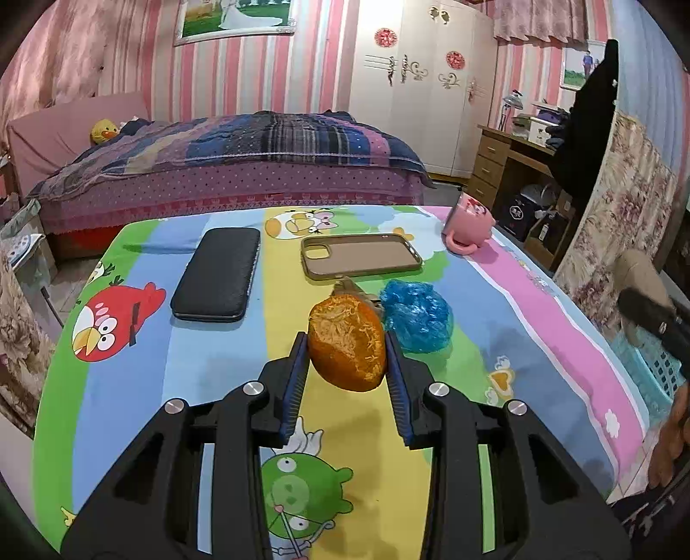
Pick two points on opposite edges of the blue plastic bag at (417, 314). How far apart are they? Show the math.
Actual size: about 6.3 cm
Edges: (412, 282), (423, 353)
Size in pixels = sqrt((423 - 412)^2 + (353 - 282)^2) = 72 px
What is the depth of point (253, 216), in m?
0.388
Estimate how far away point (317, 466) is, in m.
0.144
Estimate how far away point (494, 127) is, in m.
2.250
